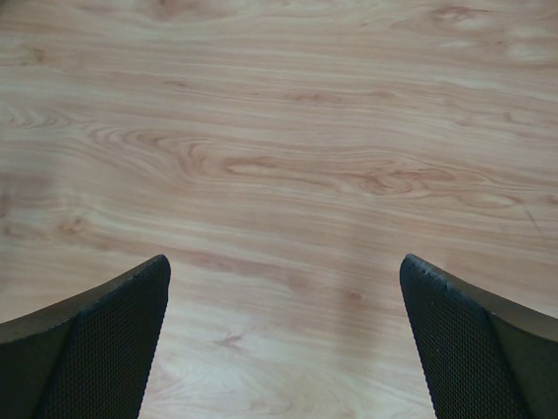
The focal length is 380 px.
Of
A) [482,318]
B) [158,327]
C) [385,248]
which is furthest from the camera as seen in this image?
[385,248]

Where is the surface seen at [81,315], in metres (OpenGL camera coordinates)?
(-0.047, -0.025, -0.091)

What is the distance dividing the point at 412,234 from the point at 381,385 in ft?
0.41

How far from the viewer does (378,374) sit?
291 millimetres

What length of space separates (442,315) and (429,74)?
313 millimetres

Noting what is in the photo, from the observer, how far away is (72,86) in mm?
431

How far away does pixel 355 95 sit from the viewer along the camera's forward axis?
369 mm

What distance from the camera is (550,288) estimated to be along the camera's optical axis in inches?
11.36

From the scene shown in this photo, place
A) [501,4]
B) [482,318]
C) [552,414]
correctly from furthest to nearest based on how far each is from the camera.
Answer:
[501,4] > [482,318] > [552,414]

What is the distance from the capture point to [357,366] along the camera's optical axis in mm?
296

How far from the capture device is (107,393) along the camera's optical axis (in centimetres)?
10.0

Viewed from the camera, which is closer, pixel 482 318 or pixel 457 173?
pixel 482 318

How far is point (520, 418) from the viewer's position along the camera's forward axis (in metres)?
0.07

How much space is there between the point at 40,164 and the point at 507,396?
1.484 ft

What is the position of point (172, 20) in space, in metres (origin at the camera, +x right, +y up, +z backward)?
(-0.120, 0.213, -0.436)

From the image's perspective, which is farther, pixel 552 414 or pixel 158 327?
pixel 158 327

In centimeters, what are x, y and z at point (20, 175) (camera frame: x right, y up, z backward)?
(-27.2, 3.5, -40.6)

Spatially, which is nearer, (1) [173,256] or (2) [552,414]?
(2) [552,414]

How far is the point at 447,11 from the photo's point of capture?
1.250 feet

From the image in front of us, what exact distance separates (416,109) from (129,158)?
283 millimetres

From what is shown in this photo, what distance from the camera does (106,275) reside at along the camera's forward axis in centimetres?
35.5

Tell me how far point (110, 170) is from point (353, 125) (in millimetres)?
245

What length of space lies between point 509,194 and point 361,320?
0.536ft
